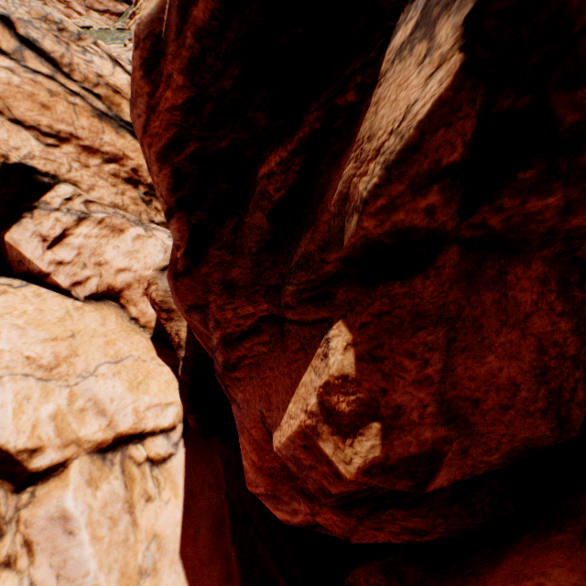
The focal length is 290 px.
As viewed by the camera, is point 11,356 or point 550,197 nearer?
point 550,197

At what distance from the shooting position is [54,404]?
28.9 ft

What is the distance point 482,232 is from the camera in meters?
2.38

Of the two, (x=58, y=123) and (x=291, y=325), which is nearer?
(x=291, y=325)

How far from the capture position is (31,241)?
13031 millimetres

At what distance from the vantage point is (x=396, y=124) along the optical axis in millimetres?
2227

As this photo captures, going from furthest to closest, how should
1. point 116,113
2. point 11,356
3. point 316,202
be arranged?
1. point 116,113
2. point 11,356
3. point 316,202

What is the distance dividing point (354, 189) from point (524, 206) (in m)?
1.27

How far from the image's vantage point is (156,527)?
24.9 feet

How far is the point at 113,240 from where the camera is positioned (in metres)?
13.6

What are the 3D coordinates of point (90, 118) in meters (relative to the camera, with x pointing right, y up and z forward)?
(-11.65, 10.02, 16.83)

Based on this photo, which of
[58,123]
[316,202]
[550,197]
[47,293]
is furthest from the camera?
[58,123]

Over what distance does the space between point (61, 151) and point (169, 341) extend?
11904 millimetres

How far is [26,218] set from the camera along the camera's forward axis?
1334 centimetres

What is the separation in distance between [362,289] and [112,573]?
30.0 ft

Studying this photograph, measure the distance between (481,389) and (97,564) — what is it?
942cm

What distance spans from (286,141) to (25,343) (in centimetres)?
1134

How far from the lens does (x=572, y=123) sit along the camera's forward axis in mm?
1770

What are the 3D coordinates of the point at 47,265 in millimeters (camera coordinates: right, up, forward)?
(-10770, 1183, 12836)

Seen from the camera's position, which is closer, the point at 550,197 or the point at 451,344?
the point at 550,197

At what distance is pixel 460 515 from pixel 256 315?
3.68 metres

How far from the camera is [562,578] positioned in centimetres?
272

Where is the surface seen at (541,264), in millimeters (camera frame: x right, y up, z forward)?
(2209, 256, 2604)
